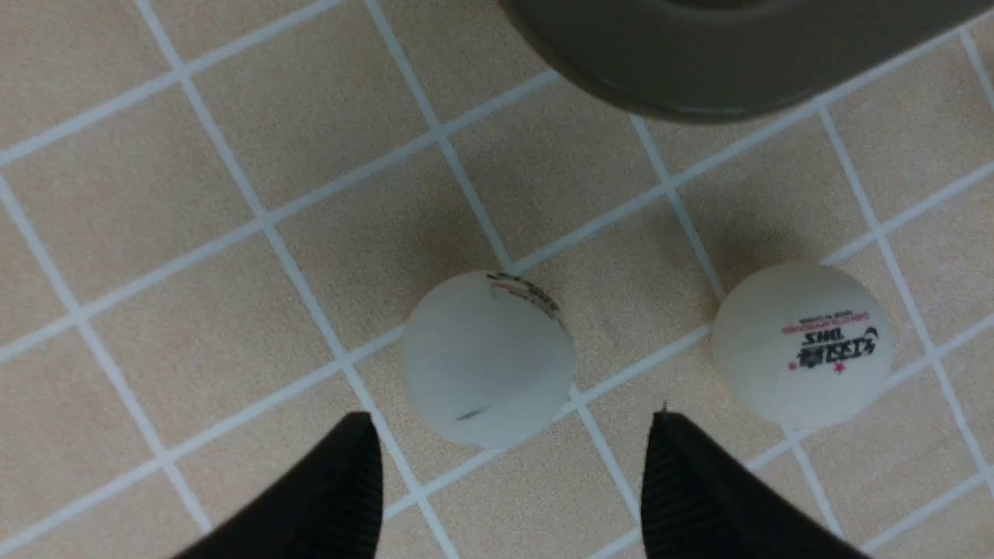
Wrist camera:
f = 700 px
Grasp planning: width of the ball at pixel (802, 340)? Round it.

The ball at pixel (802, 340): about 4cm.

